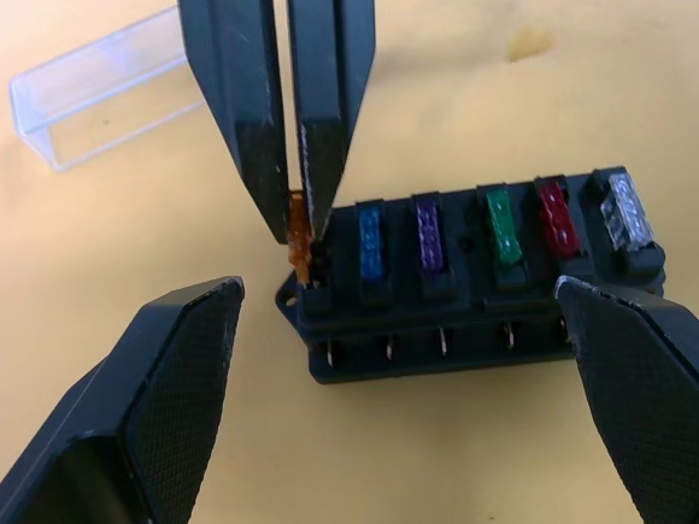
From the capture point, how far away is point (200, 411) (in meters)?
0.08

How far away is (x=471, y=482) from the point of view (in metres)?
0.12

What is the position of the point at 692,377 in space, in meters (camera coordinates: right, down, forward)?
(0.045, 0.015, 0.062)

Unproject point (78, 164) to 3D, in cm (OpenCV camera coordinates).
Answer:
(-11.3, -4.1, 19.8)

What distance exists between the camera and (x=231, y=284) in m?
0.10

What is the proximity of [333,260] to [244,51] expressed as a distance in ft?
0.18

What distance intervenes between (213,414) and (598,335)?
0.07 m

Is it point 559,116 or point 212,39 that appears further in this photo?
point 559,116

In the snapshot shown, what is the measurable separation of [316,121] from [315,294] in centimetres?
4.5

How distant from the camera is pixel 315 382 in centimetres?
13.6

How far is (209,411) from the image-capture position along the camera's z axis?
83mm

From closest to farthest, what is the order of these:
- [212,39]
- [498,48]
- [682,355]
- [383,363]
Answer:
[682,355] < [212,39] < [383,363] < [498,48]

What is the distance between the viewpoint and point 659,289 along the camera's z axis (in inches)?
4.37

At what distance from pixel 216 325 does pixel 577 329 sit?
71 millimetres

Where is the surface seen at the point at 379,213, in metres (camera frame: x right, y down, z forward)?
(0.008, -0.012, 0.121)

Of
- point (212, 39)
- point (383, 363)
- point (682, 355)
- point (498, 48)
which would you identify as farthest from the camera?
point (498, 48)

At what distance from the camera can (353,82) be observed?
89 mm

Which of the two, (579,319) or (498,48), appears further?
(498,48)

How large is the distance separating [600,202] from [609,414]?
5.8 cm

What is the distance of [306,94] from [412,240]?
0.05m

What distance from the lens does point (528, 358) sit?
0.402ft

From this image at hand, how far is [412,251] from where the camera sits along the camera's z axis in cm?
12.0
